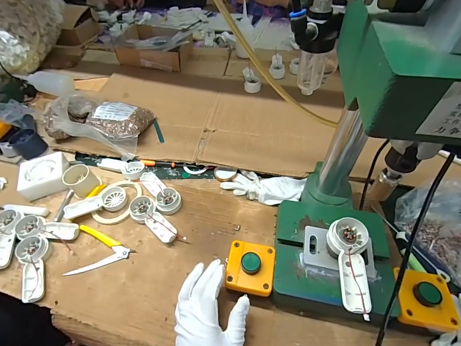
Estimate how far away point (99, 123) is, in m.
0.540
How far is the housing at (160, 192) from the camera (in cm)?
50.9
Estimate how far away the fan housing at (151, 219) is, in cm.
47.1
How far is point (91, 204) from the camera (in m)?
0.493
